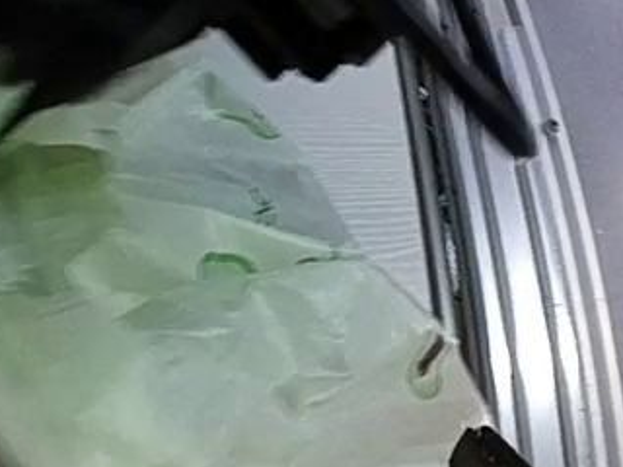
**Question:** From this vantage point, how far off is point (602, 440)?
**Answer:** Looking through the camera, point (602, 440) is about 0.363m away.

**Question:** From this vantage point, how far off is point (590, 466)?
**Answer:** Looking through the camera, point (590, 466) is about 0.356m away.

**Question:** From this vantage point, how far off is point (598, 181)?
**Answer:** Looking through the camera, point (598, 181) is about 0.429m away.

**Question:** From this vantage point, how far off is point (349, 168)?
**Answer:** Looking through the camera, point (349, 168) is about 0.404m away.

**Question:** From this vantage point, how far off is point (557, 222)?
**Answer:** Looking through the camera, point (557, 222) is about 0.409m away.

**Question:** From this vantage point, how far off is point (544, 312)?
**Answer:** Looking through the camera, point (544, 312) is about 0.387m away.

